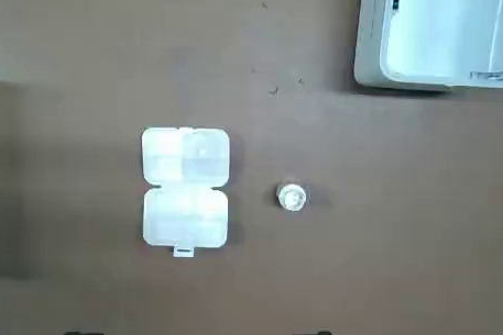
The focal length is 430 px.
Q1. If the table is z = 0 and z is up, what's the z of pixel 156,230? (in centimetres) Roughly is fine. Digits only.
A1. 2

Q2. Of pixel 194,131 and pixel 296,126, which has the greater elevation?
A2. pixel 194,131

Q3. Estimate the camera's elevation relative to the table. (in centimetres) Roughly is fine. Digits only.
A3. 56

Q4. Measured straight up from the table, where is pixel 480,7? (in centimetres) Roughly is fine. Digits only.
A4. 3

